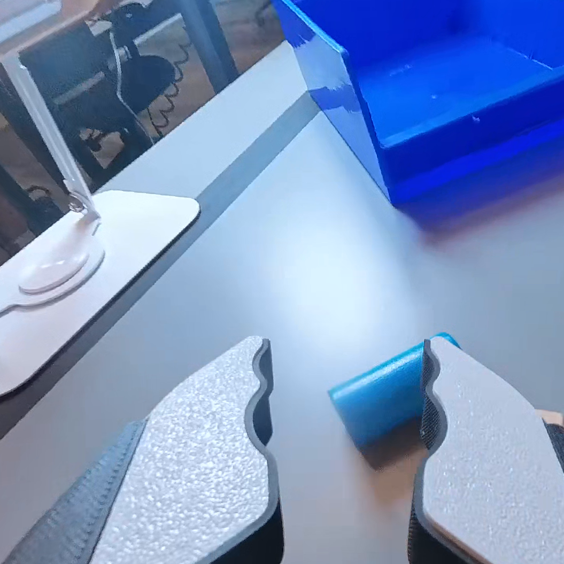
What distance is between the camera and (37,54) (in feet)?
5.808

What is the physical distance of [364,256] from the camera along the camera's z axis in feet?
0.958

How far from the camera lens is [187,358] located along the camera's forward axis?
277 mm

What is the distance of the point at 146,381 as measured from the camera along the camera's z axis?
0.904 ft

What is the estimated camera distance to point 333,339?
24.6 cm

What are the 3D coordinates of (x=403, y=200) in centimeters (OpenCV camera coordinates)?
(9.1, -5.5, 32.3)

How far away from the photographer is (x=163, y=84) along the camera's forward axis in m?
2.149

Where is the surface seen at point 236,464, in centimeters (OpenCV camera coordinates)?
(-0.8, 3.5, 7.9)

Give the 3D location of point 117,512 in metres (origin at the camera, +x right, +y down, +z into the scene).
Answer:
(-0.027, 0.039, 0.070)

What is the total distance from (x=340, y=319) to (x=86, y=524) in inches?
7.86

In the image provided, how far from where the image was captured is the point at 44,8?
1.107 feet

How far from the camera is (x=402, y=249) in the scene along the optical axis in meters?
0.284

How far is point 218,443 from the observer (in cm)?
8.4
